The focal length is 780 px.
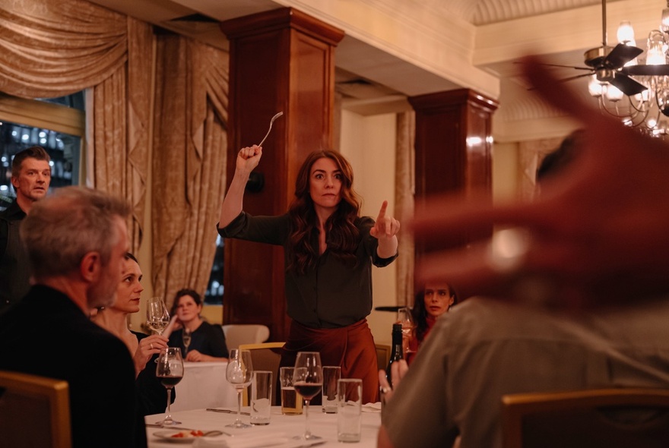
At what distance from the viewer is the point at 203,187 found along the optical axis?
6199mm

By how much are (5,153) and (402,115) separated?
4.70m

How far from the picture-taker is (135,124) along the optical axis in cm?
586

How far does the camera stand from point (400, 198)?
27.9 ft

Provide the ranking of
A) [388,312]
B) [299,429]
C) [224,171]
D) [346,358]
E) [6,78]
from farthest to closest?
[388,312] → [224,171] → [6,78] → [346,358] → [299,429]

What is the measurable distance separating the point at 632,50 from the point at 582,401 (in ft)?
12.0

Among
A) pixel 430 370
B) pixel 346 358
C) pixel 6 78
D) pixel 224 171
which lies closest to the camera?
pixel 430 370

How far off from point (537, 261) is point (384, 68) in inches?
247

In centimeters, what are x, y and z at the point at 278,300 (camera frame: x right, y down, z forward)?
(-36, 50, 507)

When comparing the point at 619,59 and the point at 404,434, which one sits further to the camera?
the point at 619,59

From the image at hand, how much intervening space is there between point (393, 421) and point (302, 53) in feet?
15.0

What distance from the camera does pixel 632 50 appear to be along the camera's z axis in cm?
412

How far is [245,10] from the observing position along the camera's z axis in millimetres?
5223

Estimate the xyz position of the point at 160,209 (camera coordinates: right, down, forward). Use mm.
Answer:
(-1340, -114, 6039)

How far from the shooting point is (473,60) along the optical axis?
7297 millimetres

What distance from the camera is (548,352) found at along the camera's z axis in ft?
2.83

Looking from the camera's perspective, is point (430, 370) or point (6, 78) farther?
point (6, 78)

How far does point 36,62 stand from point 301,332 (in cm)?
324

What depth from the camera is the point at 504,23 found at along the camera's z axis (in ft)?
23.3

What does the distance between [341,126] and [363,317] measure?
530 centimetres

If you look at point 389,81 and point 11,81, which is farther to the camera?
point 389,81

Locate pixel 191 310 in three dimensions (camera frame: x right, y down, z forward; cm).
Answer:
(-92, 55, 503)

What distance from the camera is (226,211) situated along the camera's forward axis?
3.12 m
